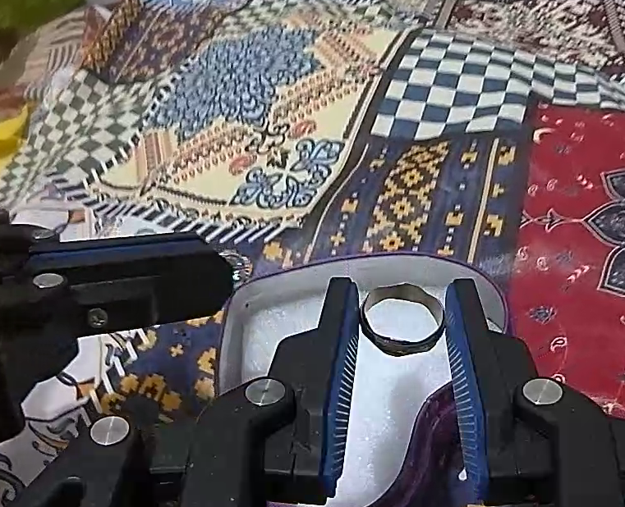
distance from camera to point (x=535, y=436)?
7.1 cm
From the camera, how far is point (x=330, y=62)?
31.4 cm
Tell me how far into the scene point (x=328, y=20) sits, measured from the camera.
35.7 cm
What's the distance from my viewpoint to point (x=66, y=158)?
32.4 cm
Give the depth of point (x=395, y=105) relative to the camera.
27.8 cm
Quick check: how far is point (x=428, y=162) from point (x=101, y=372)?
18.6 cm
If I'm looking through this camera, how far away is point (x=428, y=162)?
23.7 cm
Point (x=66, y=158) and point (x=535, y=436): distance?
34.0 cm
